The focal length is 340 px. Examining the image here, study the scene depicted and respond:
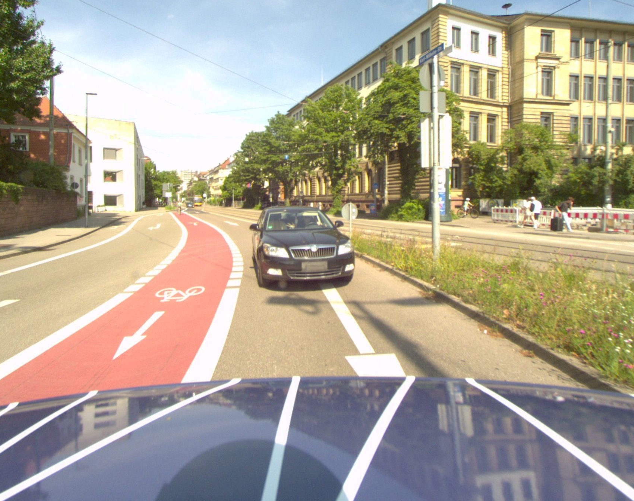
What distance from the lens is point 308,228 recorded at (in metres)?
7.42

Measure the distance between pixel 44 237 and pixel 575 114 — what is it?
151 feet

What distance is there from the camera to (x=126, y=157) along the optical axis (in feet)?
157

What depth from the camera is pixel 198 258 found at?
33.5 feet

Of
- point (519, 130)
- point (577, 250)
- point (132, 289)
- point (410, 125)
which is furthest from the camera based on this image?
point (519, 130)

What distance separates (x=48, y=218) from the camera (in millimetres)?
20354

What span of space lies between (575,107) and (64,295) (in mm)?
45106

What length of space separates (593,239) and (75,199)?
34.1 metres

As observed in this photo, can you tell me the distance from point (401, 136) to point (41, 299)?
2174 centimetres

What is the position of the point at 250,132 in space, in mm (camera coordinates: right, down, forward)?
(-13359, -23710, 64796)

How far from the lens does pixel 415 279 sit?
6388mm

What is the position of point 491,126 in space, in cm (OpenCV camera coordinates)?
(1936, -1388, 3753)

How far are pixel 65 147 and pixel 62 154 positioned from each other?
27.6 inches

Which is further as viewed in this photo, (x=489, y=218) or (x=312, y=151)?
(x=312, y=151)

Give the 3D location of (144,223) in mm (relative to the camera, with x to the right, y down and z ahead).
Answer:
(-13805, -2160, 26067)

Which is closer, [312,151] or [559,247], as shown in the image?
[559,247]

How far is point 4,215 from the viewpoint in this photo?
14551mm

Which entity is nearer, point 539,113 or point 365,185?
point 539,113

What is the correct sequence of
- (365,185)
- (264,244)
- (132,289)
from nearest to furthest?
(264,244) → (132,289) → (365,185)

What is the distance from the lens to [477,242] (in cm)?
1366

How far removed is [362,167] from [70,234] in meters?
33.9

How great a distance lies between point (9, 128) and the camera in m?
25.1

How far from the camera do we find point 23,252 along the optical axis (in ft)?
38.0
